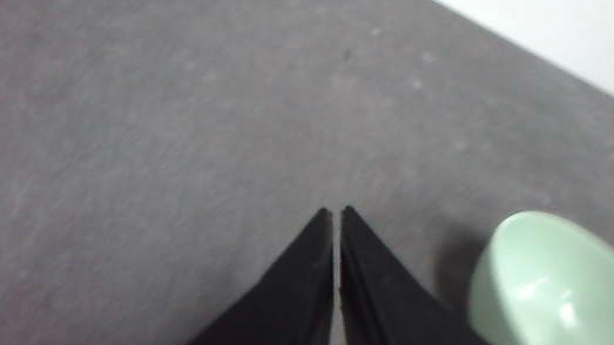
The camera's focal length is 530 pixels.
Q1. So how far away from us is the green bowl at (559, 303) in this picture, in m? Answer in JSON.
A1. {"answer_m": 0.332}

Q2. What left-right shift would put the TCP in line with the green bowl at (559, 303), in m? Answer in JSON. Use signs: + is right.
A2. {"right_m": 0.136}

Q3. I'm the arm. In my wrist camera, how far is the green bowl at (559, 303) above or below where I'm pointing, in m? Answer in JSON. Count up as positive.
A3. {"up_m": -0.166}

